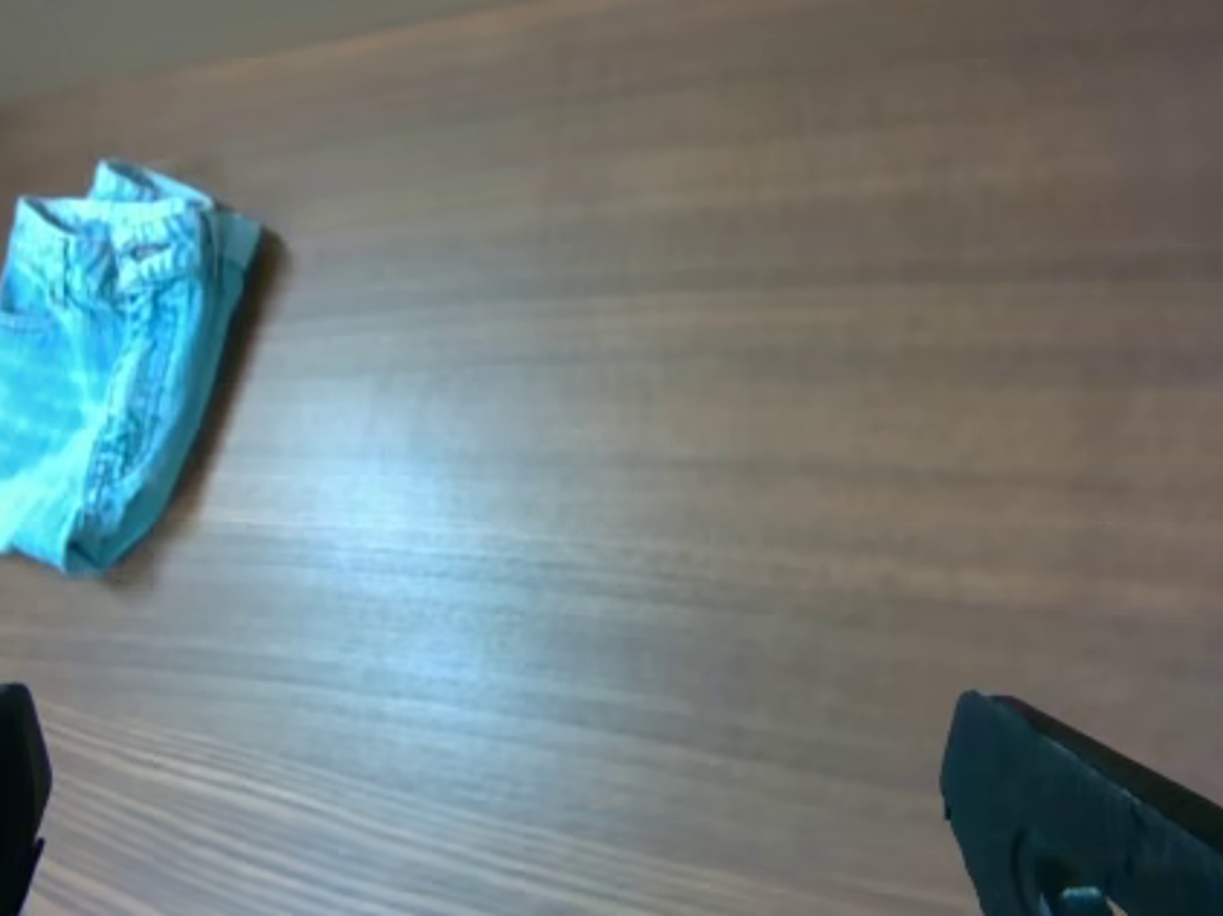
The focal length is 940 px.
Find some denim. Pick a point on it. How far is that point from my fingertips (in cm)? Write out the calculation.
Where the fingertips would meet: at (513, 736), depth ≈ 9.5 cm
Denim: at (44, 482), depth ≈ 60.7 cm
Ahead = object depth − fingertip depth = 60.7 − 9.5 = 51.2 cm
Right of the fingertips ≈ -30.5 cm
Down from the fingertips ≈ 2.4 cm
Total distance = √(ahead² + right² + down²) = √(51.2² + (-30.5)² + 2.4²) = 59.6 cm
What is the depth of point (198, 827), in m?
0.507
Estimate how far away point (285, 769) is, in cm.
49.9
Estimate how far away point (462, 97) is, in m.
0.631
